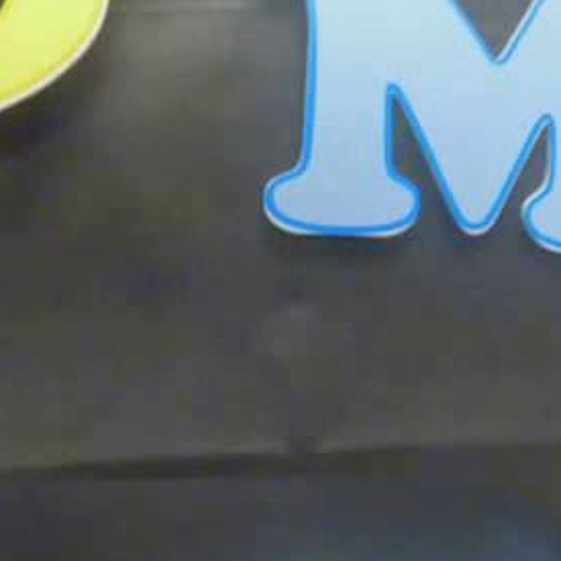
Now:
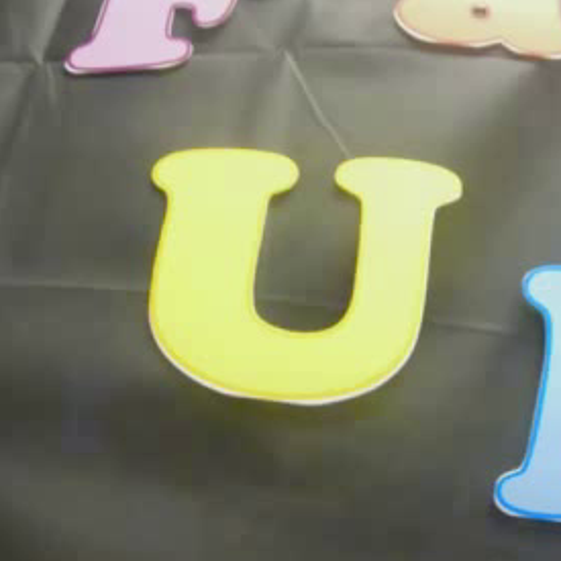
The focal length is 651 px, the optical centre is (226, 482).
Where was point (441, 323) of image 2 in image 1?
[149, 9]
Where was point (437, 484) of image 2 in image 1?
[177, 211]
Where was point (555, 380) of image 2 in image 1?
[329, 55]
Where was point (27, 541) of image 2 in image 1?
out of view
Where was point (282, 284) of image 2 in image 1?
out of view
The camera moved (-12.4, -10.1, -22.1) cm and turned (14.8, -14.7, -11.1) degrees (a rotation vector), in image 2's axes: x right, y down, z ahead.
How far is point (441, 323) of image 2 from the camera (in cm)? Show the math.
Same point in image 1: (149, 9)
Lens distortion: too large to triangulate
Estimated depth ≈ 66.5 cm
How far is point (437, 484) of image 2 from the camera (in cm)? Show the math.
Same point in image 1: (177, 211)
Lens distortion: too large to triangulate
Estimated depth ≈ 67.9 cm
